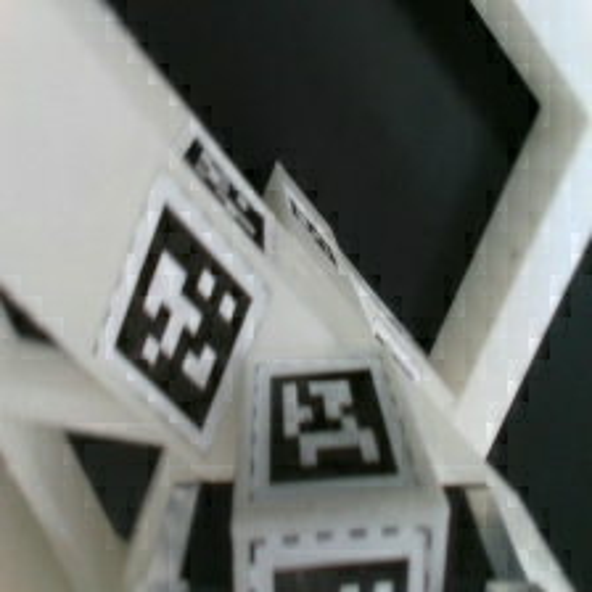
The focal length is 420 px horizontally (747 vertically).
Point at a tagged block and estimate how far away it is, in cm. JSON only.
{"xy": [336, 484], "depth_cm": 6.1}
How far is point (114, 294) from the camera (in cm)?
8.3
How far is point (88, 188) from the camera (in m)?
0.080
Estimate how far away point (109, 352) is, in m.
0.085
